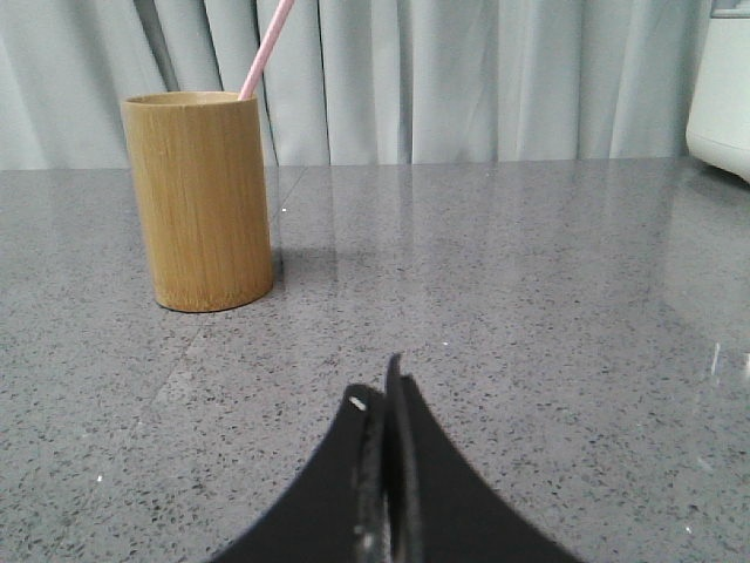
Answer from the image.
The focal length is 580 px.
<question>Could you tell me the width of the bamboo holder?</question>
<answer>The real width of the bamboo holder is roughly 0.08 metres.</answer>
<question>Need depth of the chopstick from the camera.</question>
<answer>The distance between the lens and the chopstick is 0.37 metres.</answer>
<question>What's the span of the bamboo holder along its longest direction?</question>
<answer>From one end to the other, the bamboo holder is roughly 0.15 metres.</answer>
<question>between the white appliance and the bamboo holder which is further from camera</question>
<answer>Checking the white appliance against the bamboo holder, the farther from the camera turns out to be the white appliance.</answer>
